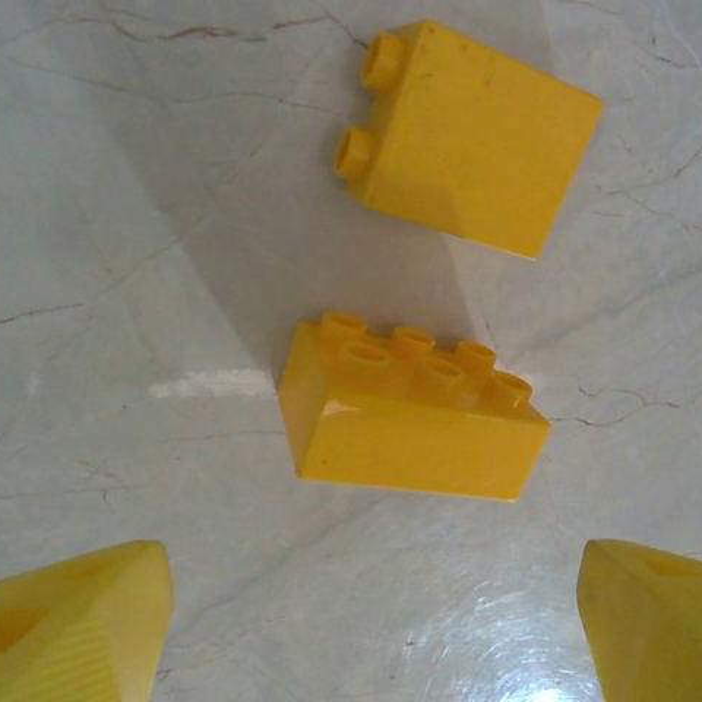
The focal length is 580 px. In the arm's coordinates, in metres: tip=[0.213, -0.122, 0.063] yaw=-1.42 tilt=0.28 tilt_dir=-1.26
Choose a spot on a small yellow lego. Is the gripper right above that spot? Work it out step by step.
Small yellow lego: at (471, 146)
Spot straight below the gripper: (348, 503)
Error right in the image ~ 0.028 m
Error up in the image ~ 0.063 m
Image right, in the arm's axes = (cos(yaw), sin(yaw)) = (cos(-1.42), sin(-1.42)) = (0.150, -0.989)
Image up, in the arm's axes = (-sin(yaw), cos(yaw)) = (0.989, 0.150)
Move = error right * image right + error up * image up = 0.028 * (0.150, -0.989) + 0.063 * (0.989, 0.150) = (0.067, -0.018) m
New position = tip + move = (0.213, -0.122) + (0.067, -0.018) = (0.280, -0.140) m
Distance to move = sqrt(0.067**2 + (-0.018)**2) = 0.069 m
Lined up (within 0.02 m)? 0.069 >= 0.02, so no
